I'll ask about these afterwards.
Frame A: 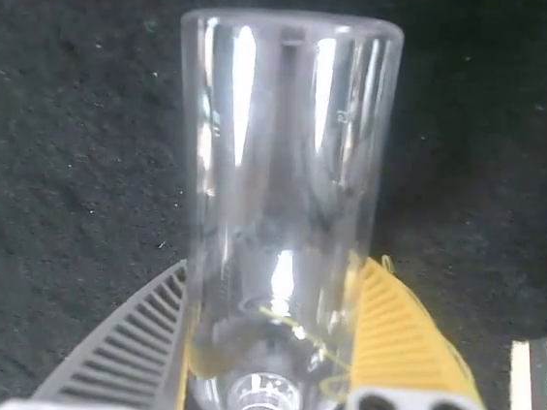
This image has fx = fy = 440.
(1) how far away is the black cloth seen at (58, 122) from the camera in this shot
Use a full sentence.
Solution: The distance from the camera to the black cloth seen at (58, 122) comes out to 16.9 centimetres.
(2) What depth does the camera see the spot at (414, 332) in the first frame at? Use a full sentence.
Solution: The spot at (414, 332) in the first frame is at a depth of 11.3 centimetres.
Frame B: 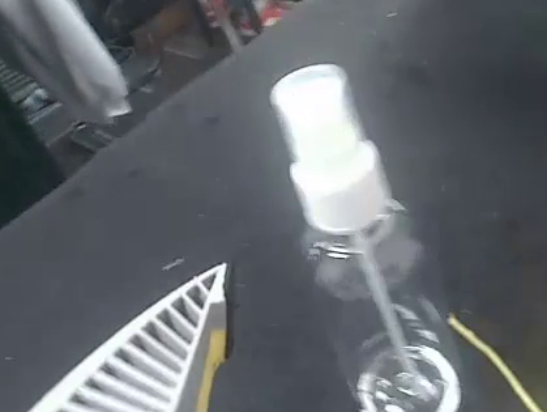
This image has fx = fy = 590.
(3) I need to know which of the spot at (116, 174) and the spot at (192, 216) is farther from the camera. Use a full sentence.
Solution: Between the spot at (116, 174) and the spot at (192, 216), the greater distance from the camera belongs to the spot at (116, 174).
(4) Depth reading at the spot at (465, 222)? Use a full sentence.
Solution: From the lens, the spot at (465, 222) is about 30.3 centimetres away.
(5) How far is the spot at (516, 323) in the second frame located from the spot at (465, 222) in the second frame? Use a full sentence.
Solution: The segment joining the spot at (516, 323) in the second frame and the spot at (465, 222) in the second frame has a length of 6.8 centimetres.
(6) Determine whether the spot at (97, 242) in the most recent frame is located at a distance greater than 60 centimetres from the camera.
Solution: no
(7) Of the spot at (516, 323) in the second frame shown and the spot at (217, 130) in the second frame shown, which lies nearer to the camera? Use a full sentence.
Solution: Of the two, the spot at (516, 323) in the second frame shown and the spot at (217, 130) in the second frame shown, the one nearest the camera is the spot at (516, 323) in the second frame shown.
